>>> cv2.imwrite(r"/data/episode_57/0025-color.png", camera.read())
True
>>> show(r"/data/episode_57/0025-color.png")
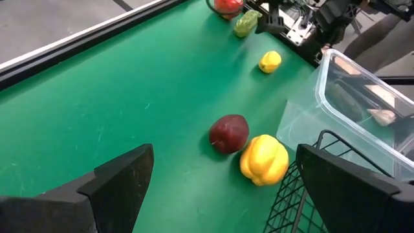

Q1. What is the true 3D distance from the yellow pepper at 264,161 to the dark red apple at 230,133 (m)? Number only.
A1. 0.071

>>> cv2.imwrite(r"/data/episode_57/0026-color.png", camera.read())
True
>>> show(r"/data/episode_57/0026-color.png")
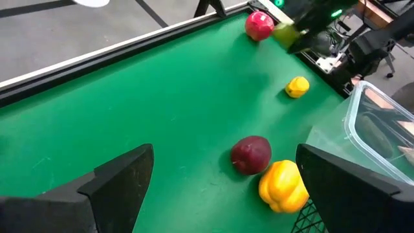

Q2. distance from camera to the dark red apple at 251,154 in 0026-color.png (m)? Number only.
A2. 0.346

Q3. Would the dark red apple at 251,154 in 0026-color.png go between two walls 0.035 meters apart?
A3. No

